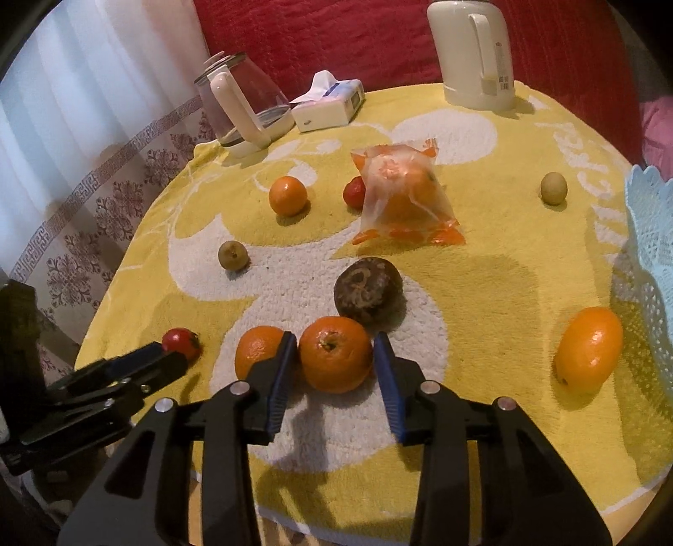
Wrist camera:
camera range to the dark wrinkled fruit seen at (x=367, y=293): 13.5cm
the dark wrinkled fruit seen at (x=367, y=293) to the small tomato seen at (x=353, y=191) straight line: 10.4cm
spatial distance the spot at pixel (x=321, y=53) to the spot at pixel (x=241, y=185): 72.3cm
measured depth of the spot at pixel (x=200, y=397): 15.1cm
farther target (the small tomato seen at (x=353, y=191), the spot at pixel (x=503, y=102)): the spot at pixel (x=503, y=102)
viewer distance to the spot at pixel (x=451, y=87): 28.9cm
